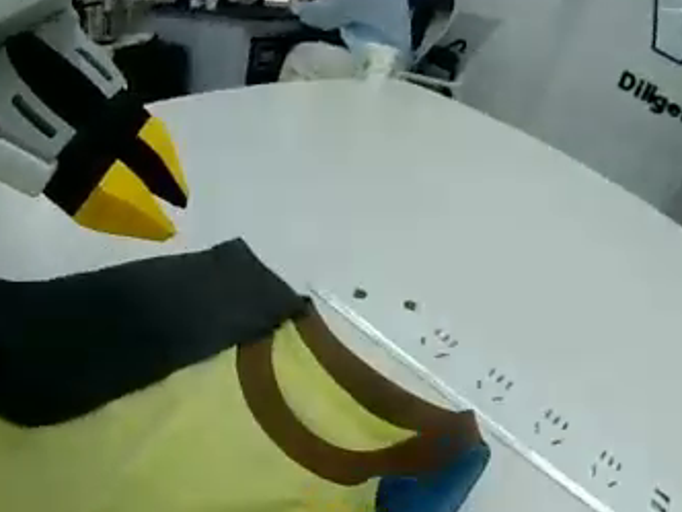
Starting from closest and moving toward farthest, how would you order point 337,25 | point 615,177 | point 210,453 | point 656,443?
point 210,453 → point 656,443 → point 337,25 → point 615,177

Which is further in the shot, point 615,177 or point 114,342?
point 615,177

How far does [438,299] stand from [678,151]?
2225 millimetres

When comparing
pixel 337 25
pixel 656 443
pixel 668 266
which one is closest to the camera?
pixel 656 443

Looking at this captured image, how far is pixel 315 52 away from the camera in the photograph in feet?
5.880

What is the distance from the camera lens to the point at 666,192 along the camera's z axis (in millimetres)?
1787

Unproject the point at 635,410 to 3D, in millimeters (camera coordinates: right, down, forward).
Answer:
(195, 97, 227)

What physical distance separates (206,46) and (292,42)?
0.463 meters

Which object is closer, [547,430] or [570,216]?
[547,430]

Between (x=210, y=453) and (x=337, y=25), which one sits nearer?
(x=210, y=453)

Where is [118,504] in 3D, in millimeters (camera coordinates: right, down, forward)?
(-99, 97, 144)

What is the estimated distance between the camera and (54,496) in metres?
0.139

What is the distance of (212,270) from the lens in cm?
27.3

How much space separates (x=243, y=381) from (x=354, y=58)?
1.818m

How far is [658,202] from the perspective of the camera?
72.27 inches

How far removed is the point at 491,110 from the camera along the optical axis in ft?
7.342

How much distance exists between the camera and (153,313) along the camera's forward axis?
236 millimetres

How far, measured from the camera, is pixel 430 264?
323 mm

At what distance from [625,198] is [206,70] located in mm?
2066

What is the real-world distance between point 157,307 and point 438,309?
0.178 metres

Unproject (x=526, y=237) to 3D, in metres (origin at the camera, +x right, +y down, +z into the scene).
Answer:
(0.176, -0.022, 0.390)

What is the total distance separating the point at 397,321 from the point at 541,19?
224.9cm

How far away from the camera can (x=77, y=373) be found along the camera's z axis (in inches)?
7.60
